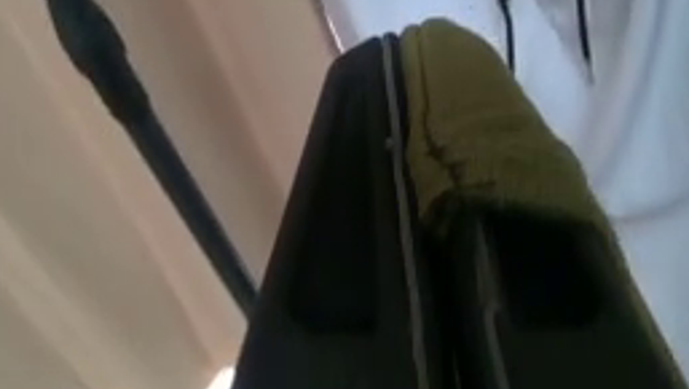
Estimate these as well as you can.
Tell me if the surface at <183, 17> is nearer to the camera than 40 cm.
Answer: No
Between the surface at <239, 52> and the surface at <186, 285>, which is further from where the shot was taken?
Answer: surface at <186, 285>
Give the depth of the surface at <679, 320> relative to the camera. (Unit: centimeters) Leave out the unit.
Answer: 66
Determine whether the surface at <25, 379> or the surface at <282, 146> is closer to the camera.
Answer: surface at <282, 146>
Depth estimate for the surface at <178, 291>, please. (Unit: centimeters) Leave out the unit.
Answer: 104
Give an estimate of the distance between the surface at <282, 146> and the surface at <679, 320>. (Unit: centimeters) Leave out the unit.
Answer: 44
Checking: how far is the surface at <25, 379> from the surface at <186, 285> in centimeters? Leave out the unit.
Answer: 25
